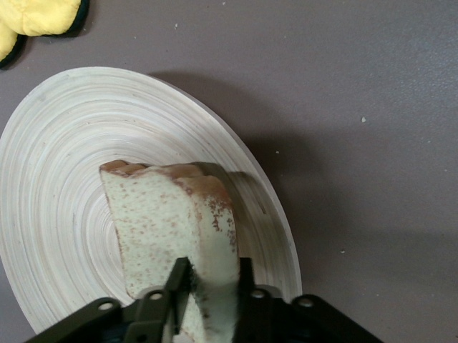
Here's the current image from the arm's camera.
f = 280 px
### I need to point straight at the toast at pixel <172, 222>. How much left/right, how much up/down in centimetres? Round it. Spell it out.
left two centimetres; up three centimetres

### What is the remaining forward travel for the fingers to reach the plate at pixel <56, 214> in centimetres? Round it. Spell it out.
ten centimetres

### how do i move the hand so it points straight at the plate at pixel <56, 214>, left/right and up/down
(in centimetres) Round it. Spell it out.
left sixteen centimetres; up one centimetre

